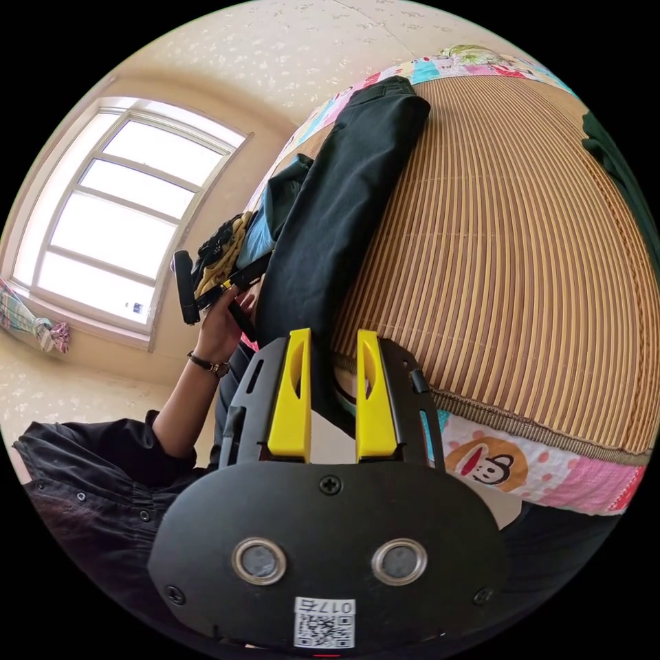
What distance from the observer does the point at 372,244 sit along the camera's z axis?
0.190m

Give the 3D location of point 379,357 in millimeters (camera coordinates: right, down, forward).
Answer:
(26, 11, 95)

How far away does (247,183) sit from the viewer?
1064mm

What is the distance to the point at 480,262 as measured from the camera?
0.374ft

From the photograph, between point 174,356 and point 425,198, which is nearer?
point 425,198

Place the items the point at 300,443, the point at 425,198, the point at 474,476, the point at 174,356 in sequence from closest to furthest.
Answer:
the point at 300,443
the point at 474,476
the point at 425,198
the point at 174,356

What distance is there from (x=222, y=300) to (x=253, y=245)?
25.0cm

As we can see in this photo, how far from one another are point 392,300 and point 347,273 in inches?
2.18

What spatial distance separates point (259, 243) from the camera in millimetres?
410

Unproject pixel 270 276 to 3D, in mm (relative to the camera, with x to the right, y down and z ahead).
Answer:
(-84, -87, 262)

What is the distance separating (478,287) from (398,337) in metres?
0.075

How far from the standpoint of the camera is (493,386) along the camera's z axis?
0.094 metres

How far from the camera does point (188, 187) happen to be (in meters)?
0.935

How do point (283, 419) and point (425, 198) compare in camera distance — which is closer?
point (283, 419)

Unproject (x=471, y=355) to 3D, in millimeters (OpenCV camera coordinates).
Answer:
(98, 13, 109)

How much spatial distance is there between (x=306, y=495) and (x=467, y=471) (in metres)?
0.140

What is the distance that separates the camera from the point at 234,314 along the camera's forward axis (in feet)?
0.934

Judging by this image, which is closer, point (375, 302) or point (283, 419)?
point (283, 419)

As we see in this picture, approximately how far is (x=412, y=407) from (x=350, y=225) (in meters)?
0.183

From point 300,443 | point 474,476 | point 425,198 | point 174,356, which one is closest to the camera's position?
point 300,443

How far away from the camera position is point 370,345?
0.103 m

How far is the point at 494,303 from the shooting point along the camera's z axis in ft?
0.340
